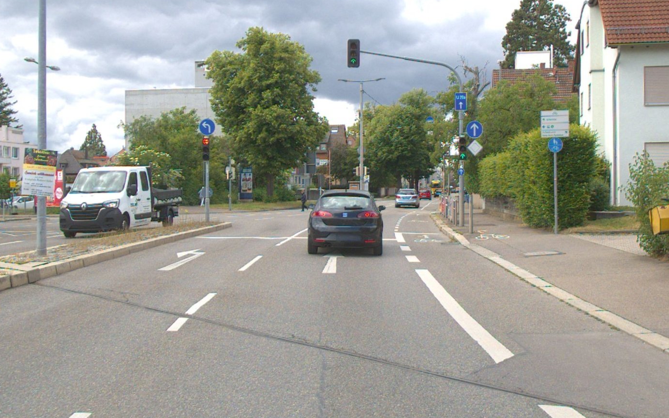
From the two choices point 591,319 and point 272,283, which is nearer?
point 591,319

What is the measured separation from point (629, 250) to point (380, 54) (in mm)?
14375

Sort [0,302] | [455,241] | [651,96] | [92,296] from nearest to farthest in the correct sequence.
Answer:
1. [0,302]
2. [92,296]
3. [455,241]
4. [651,96]

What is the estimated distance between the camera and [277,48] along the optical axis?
66661 millimetres

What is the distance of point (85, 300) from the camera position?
1038 centimetres

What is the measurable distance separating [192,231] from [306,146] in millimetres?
50393

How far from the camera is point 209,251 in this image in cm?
1868

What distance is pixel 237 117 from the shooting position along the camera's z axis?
68395 millimetres

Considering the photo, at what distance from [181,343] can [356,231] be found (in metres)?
9.29

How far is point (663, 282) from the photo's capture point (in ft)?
38.6

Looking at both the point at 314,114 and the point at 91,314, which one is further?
the point at 314,114

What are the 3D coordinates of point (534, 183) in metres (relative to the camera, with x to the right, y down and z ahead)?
(6.36, -0.77, 24.56)

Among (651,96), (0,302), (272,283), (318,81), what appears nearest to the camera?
(0,302)

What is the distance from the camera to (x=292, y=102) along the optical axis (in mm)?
67244

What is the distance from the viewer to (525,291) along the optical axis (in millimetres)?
11733

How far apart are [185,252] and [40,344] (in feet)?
35.9

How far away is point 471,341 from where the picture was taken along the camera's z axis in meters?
8.07

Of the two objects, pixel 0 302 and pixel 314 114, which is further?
pixel 314 114

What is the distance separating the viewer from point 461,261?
54.0 ft

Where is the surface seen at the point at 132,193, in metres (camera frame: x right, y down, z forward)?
(-6.70, -0.49, 25.98)

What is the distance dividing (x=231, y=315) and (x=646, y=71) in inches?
946

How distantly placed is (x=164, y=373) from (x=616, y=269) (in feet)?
31.4

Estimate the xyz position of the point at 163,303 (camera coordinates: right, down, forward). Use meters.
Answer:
(-2.24, 1.18, 10.34)
